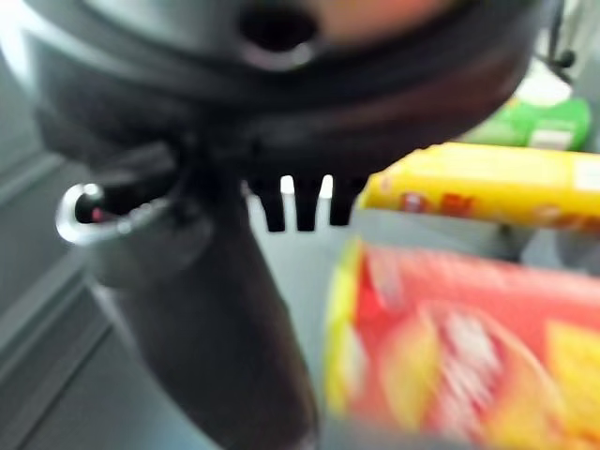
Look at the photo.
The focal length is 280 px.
- Estimate how far the surface at <217, 341> lies from the surface at <493, 53> in the physical scene. Use centimetres. No need to be exact. Don't use digits.
- nine centimetres
- What is the distance between the surface at <283, 411> and the surface at <226, 176>, measured point to point? Use centimetres. No need to be exact. Don't use digits.
- nine centimetres
- i need the depth for the surface at <376, 147>
Use centimetres. No need to be exact. Don't use digits.
- six centimetres
- How far into the scene is the surface at <345, 47>, counting from the camera? Use centimetres. No need to be exact. Don't use digits.
- five centimetres
- How far is the surface at <259, 169> from me, looking through this camera? Use centimetres. No need to be exact. Don't use digits.
- six centimetres
- How far is the surface at <283, 411> from where the picture was taken? Use centimetres. No need to be exact. Don't use digits.
- ten centimetres
- Measured from the camera, is the surface at <493, 53> farther than the surface at <217, 341>? (Y/N)
- N
- From where this photo was taken, how far away is the surface at <226, 176>? Use centimetres. No need to be exact. Don't use digits.
- six centimetres
